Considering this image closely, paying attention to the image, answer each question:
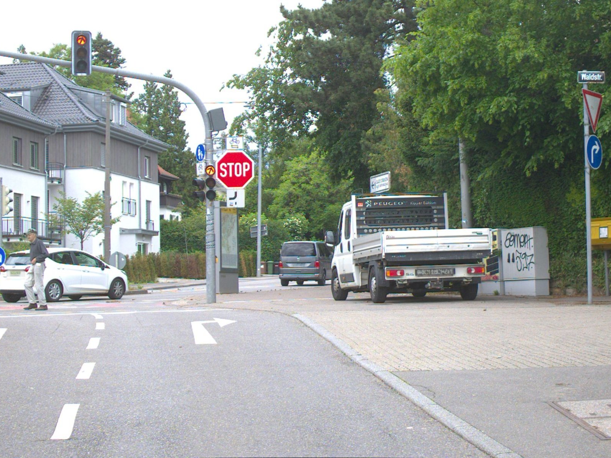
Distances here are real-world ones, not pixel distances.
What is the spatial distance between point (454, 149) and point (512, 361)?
57.1ft

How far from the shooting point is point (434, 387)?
35.6 feet

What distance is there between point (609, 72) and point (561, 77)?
37.6 inches

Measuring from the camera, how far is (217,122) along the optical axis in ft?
99.8

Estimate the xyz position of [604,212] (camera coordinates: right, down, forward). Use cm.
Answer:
(585, -32, 2561)

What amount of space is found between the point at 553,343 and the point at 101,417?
20.6 ft

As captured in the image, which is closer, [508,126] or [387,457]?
[387,457]

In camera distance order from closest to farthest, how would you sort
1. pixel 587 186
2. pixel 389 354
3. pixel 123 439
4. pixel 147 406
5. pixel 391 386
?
pixel 123 439, pixel 147 406, pixel 391 386, pixel 389 354, pixel 587 186

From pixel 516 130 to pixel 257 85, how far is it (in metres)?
16.9

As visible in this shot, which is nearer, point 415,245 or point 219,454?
point 219,454

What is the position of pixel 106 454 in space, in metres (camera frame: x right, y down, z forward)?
(-1.24, 1.40, 8.17)

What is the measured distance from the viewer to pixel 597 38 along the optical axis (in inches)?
968

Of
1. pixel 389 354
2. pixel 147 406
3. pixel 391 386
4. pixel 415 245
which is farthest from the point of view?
pixel 415 245

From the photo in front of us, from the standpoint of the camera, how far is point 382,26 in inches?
1514

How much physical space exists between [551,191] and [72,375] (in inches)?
656

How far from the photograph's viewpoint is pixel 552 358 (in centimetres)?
1287

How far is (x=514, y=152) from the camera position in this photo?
27615 mm

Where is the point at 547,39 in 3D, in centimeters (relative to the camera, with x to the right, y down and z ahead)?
(468, -364, 2527)

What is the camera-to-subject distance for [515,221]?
1107 inches

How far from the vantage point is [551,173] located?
88.2 ft

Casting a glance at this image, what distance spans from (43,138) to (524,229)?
4936cm

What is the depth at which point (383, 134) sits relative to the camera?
36.4 m

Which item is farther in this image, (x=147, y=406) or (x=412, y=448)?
(x=147, y=406)
